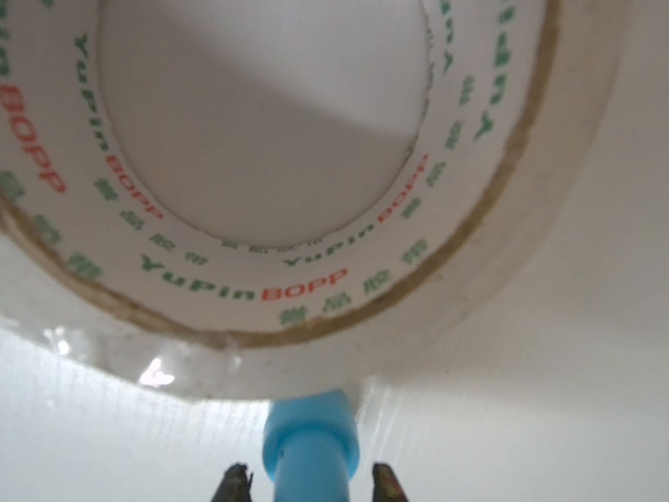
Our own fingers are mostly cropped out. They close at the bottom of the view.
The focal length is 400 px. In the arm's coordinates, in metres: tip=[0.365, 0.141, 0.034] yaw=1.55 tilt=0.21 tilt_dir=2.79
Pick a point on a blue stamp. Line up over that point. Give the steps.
Blue stamp: at (308, 495)
Going straight down, the gripper lands at: (313, 493)
Offset right in the picture ≈ -0.002 m
Offset up in the picture ≈ 0.011 m
Picture right, in the arm's axes = (cos(yaw), sin(yaw)) = (cos(1.55), sin(1.55)) = (0.021, 1.000)
Picture up, in the arm's axes = (-sin(yaw), cos(yaw)) = (-1.000, 0.021)
Move = offset right × picture right + offset up × picture up = -0.002 × (0.021, 1.000) + 0.011 × (-1.000, 0.021) = (-0.011, -0.002) m
Target = tip + move = (0.365, 0.141) + (-0.011, -0.002) = (0.354, 0.139) m
Length of the move = √((-0.011)² + (-0.002)²) = 0.011 m
Lined up before moving (within 0.02 m)? 0.011 < 0.02, so yes
